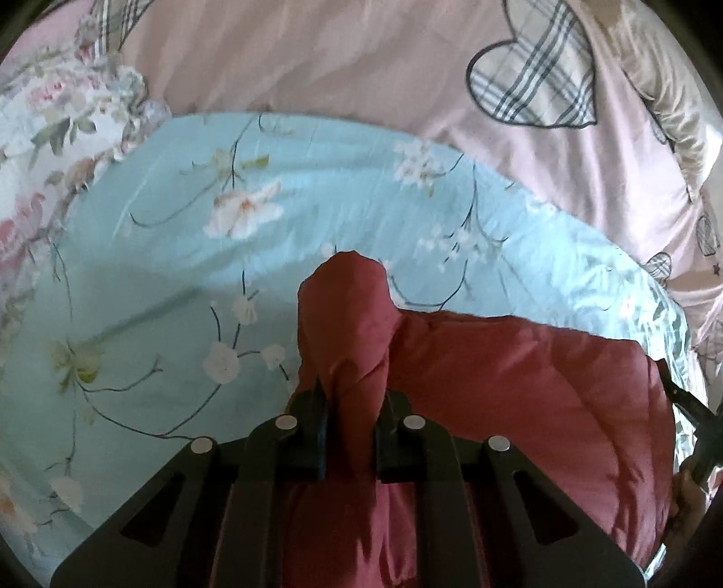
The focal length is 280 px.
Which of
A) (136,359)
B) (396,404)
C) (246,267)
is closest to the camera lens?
(396,404)

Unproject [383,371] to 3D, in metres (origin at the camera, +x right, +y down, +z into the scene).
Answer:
(0.013, 0.029, 0.104)

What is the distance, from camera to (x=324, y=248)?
23.2cm

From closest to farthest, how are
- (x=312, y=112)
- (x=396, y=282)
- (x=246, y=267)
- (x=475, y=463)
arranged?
(x=475, y=463) < (x=246, y=267) < (x=396, y=282) < (x=312, y=112)

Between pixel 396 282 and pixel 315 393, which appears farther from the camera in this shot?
pixel 396 282

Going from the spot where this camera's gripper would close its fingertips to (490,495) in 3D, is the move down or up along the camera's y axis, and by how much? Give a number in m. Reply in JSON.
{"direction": "down", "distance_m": 0.019}

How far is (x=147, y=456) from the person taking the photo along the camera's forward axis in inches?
4.83

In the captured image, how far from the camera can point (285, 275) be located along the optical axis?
0.214m

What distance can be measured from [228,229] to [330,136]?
0.146 m

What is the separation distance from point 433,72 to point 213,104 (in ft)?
0.840

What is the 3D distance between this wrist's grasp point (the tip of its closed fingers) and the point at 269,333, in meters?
0.082

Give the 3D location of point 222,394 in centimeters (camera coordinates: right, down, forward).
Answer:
(-8.2, 6.3, 16.1)

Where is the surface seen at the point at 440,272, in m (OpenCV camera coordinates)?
(0.085, -0.022, 0.250)

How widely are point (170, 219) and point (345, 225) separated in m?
0.159

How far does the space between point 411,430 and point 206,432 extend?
136 millimetres

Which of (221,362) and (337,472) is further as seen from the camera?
(221,362)

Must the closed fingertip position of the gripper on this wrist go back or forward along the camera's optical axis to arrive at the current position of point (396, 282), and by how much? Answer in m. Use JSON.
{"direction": "forward", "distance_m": 0.107}

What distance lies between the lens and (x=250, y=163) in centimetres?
23.7

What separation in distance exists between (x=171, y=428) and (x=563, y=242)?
1.523 ft

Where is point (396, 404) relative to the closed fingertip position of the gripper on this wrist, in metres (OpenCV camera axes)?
(0.018, 0.004, -0.036)

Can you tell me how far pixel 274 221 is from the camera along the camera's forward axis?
225 millimetres

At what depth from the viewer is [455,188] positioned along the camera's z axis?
0.883ft

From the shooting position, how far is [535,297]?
0.268 metres

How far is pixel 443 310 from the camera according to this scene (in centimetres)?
23.6

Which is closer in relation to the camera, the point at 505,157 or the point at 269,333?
the point at 269,333

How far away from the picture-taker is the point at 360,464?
0.271 ft

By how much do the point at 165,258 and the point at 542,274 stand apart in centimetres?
39.3
